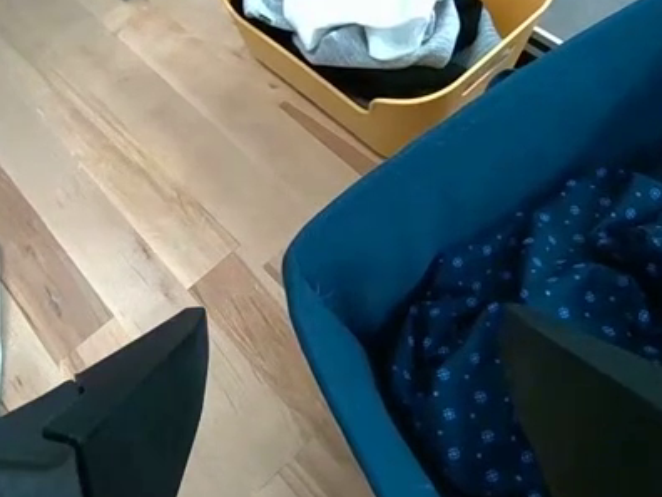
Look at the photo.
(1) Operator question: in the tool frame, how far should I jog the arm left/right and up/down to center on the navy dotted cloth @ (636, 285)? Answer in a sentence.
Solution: It's 119 mm right and 39 mm down in the gripper's frame.
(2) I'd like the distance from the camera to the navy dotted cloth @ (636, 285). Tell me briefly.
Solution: 217 mm or so.
